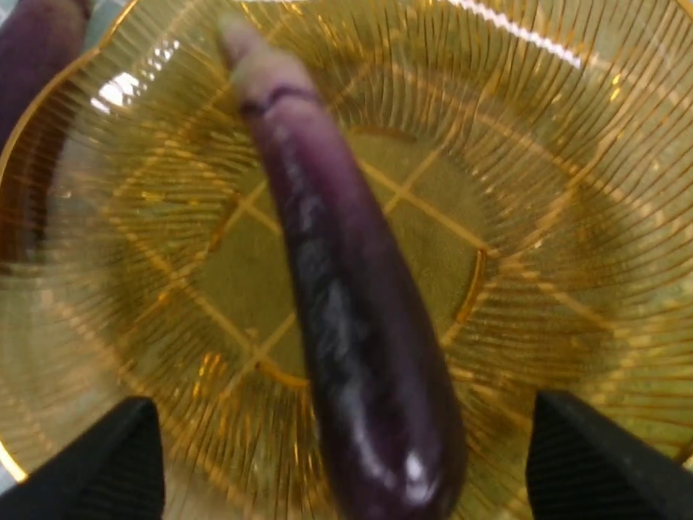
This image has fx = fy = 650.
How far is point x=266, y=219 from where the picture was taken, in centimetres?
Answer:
24.9
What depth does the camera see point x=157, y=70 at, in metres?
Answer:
0.262
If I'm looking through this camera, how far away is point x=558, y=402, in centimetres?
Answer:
10.9
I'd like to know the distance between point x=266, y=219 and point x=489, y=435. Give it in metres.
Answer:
0.113
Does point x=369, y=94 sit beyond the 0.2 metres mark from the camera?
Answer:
Yes.
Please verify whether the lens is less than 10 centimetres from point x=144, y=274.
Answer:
No.
